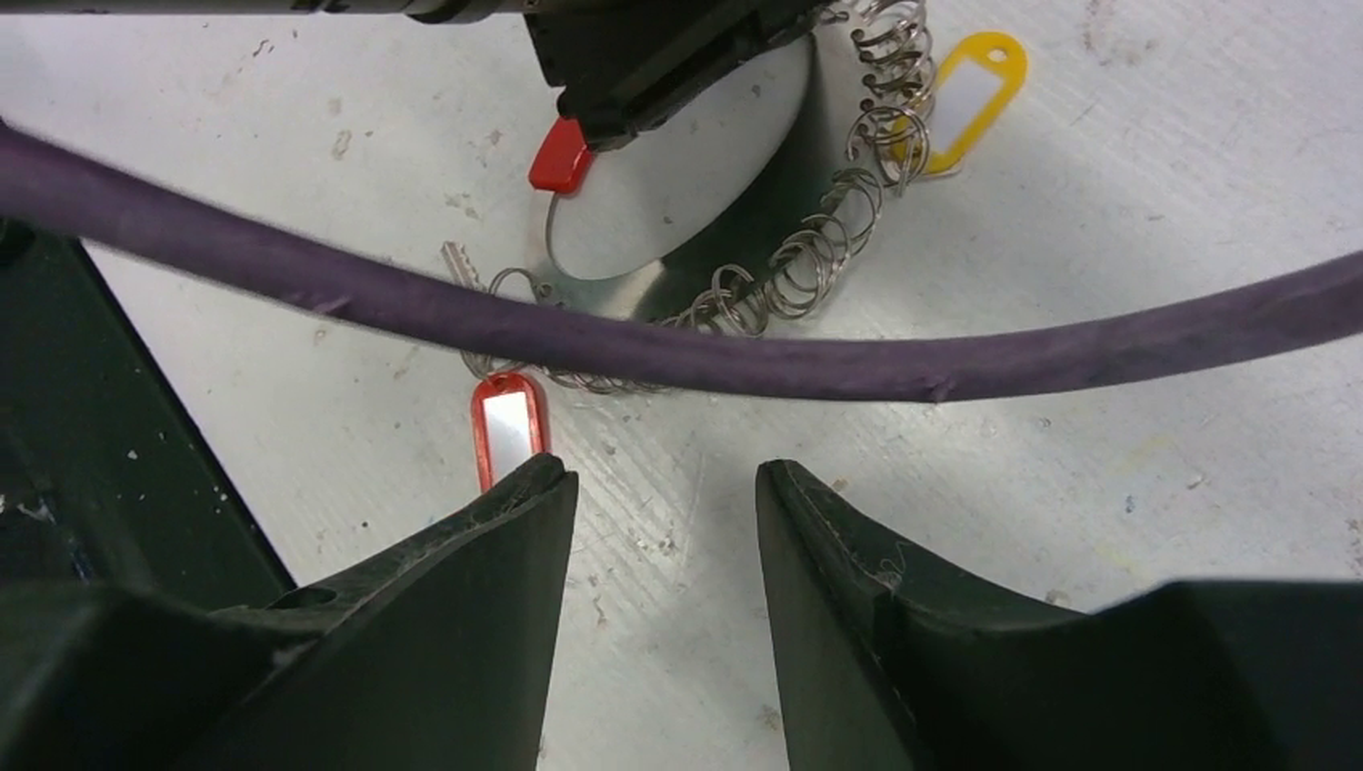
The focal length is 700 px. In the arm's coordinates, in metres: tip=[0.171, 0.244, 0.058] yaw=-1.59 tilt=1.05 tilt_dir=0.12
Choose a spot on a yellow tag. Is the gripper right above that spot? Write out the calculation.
Yellow tag: at (981, 76)
Spot straight below the gripper: (713, 477)
Offset right in the picture ≈ 0.082 m
Offset up in the picture ≈ 0.117 m
Picture right, in the arm's axes = (cos(yaw), sin(yaw)) = (cos(-1.59), sin(-1.59)) = (-0.019, -1.000)
Picture up, in the arm's axes = (-sin(yaw), cos(yaw)) = (1.000, -0.019)
Move = offset right × picture right + offset up × picture up = 0.082 × (-0.019, -1.000) + 0.117 × (1.000, -0.019) = (0.115, -0.084) m
Goal = tip + move = (0.171, 0.244) + (0.115, -0.084) = (0.286, 0.160) m
Distance to move = √(0.115² + (-0.084)²) = 0.142 m
Lined up (within 0.02 m)? 0.142 ≥ 0.02, so no
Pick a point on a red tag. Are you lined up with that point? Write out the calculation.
Red tag: at (508, 410)
Spot straight below the gripper: (713, 477)
Offset right in the picture ≈ -0.066 m
Offset up in the picture ≈ 0.022 m
Picture right, in the arm's axes = (cos(yaw), sin(yaw)) = (cos(-1.59), sin(-1.59)) = (-0.019, -1.000)
Picture up, in the arm's axes = (-sin(yaw), cos(yaw)) = (1.000, -0.019)
Move = offset right × picture right + offset up × picture up = -0.066 × (-0.019, -1.000) + 0.022 × (1.000, -0.019) = (0.023, 0.066) m
Goal = tip + move = (0.171, 0.244) + (0.023, 0.066) = (0.194, 0.310) m
Distance to move = √(0.023² + 0.066²) = 0.070 m
Lined up (within 0.02 m)? 0.070 ≥ 0.02, so no
